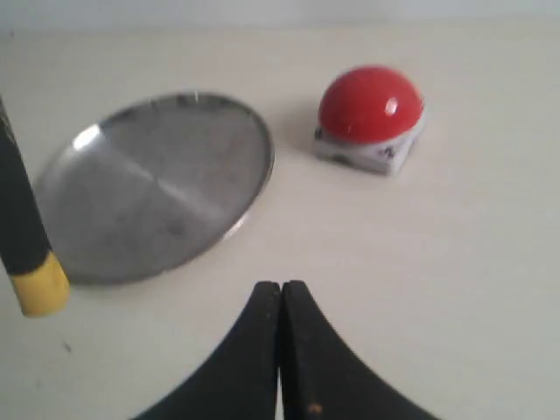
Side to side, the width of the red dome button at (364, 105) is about 8.9 cm.
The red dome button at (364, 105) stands 7.3 cm high.
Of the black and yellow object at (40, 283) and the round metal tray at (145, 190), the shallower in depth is the black and yellow object.
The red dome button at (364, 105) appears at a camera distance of 35.9 cm.
